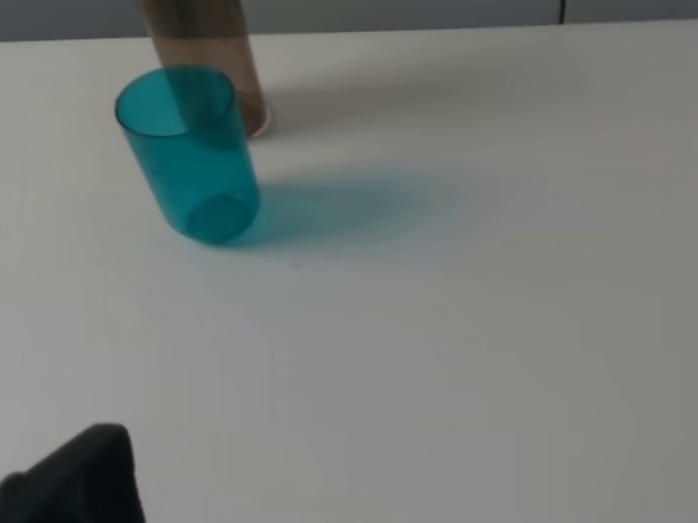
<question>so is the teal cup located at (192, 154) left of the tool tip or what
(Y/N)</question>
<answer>Y</answer>
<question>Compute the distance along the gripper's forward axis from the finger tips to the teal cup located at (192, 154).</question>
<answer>0.316 metres</answer>
